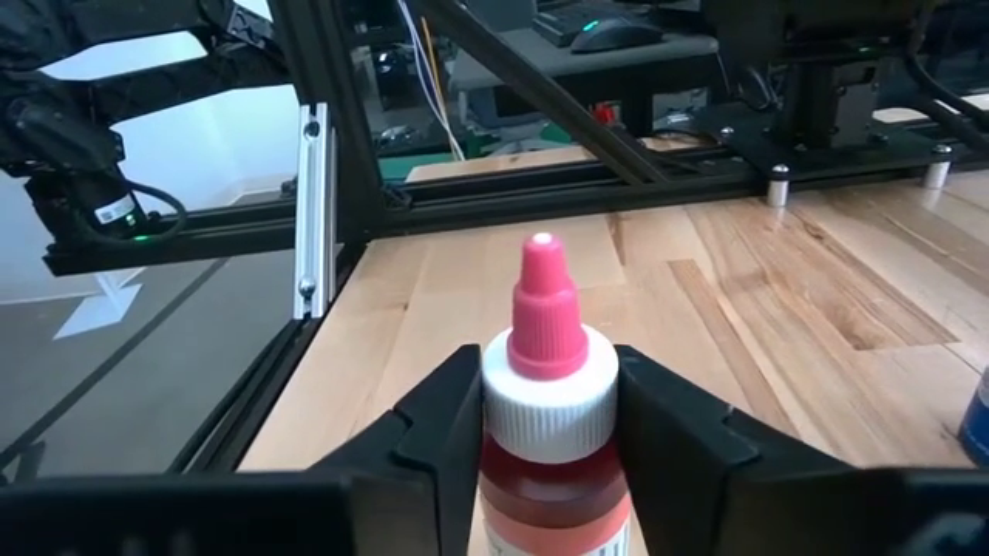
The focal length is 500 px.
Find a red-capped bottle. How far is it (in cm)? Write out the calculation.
Position in the image: (553, 491)
Endpoints: (486, 394), (615, 394)
Size in pixels = 615 - 486 = 129 px
True size ≈ 2.4 cm
Depth = focal length × true size / size in pixels = 500 × 2.4 / 129 = 9.3 cm
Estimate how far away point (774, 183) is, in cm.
34.5
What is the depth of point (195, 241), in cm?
42.6
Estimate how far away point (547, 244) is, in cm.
8.6
